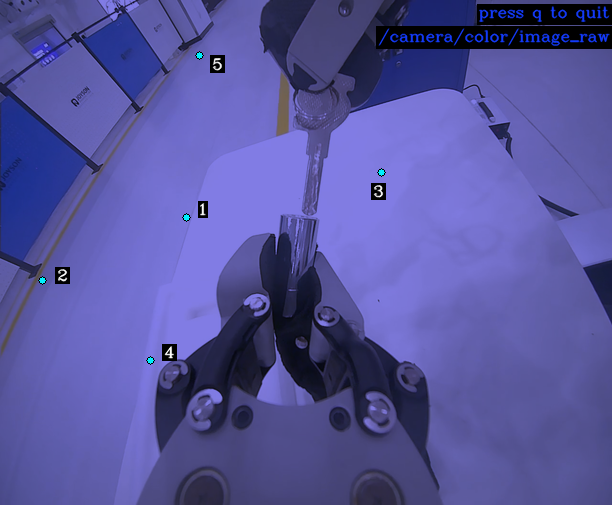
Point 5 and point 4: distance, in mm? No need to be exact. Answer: Best guess: 5475 mm.
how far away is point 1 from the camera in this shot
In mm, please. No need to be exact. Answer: Its depth is about 1595 mm.
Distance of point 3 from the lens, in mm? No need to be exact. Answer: About 402 mm from the camera.
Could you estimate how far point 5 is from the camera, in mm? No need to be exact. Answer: Looks like 3949 mm.
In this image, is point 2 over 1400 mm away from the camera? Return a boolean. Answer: True
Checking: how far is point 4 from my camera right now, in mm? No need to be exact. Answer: It's roughly 322 mm from the lens.
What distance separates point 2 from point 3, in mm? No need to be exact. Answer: The distance is about 2878 mm.
